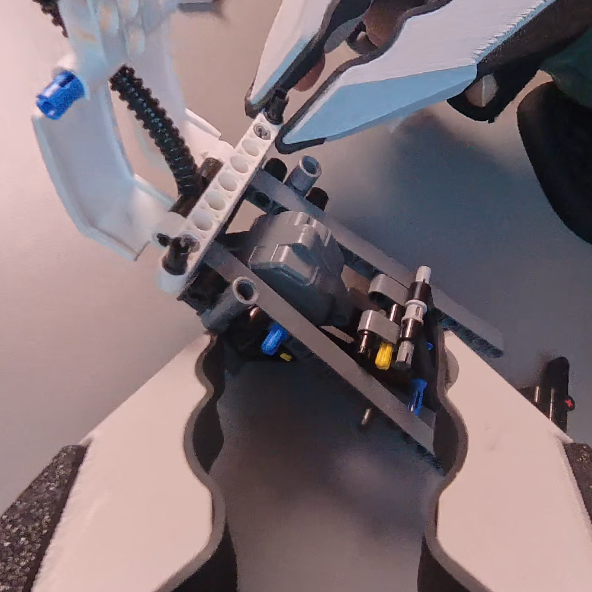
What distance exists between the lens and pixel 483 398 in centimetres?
9.9

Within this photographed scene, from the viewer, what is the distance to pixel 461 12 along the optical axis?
15.8cm

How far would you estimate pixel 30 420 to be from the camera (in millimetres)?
149

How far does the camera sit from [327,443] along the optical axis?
0.579ft

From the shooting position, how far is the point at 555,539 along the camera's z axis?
0.210ft

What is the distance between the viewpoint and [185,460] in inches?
3.37

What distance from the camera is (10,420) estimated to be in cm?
14.7

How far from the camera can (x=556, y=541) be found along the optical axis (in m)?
0.064

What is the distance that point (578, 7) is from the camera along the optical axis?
161 millimetres
